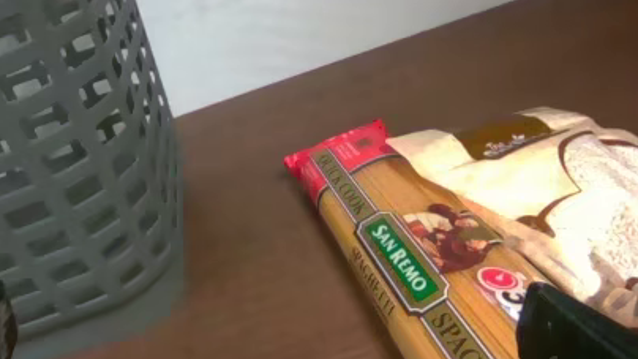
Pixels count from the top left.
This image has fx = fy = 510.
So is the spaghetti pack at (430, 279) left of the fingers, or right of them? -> The answer is right.
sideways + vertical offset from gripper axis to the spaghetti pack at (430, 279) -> It's 8.4 centimeters right and 11.5 centimeters down.
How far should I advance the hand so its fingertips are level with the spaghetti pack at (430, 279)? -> Roughly 13.7 centimeters ahead of the tips.
